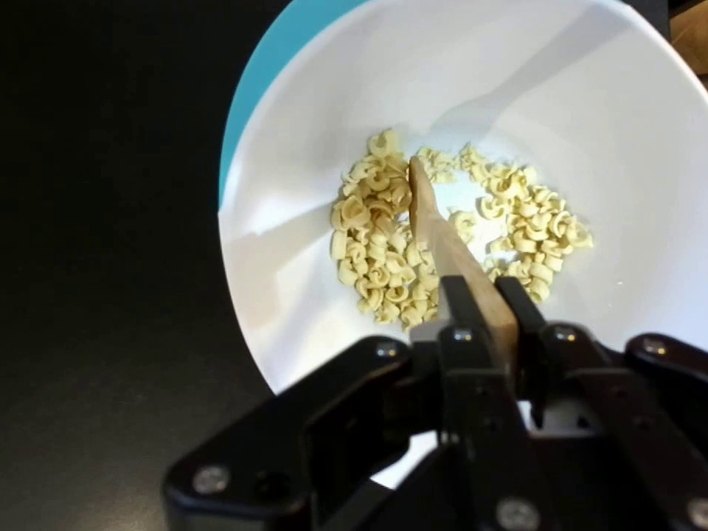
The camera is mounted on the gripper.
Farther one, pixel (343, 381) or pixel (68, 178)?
Pixel (68, 178).
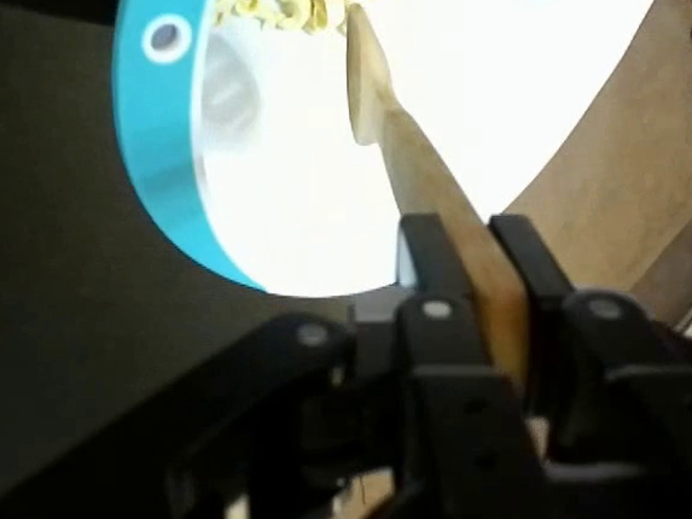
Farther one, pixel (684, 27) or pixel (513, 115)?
Pixel (684, 27).
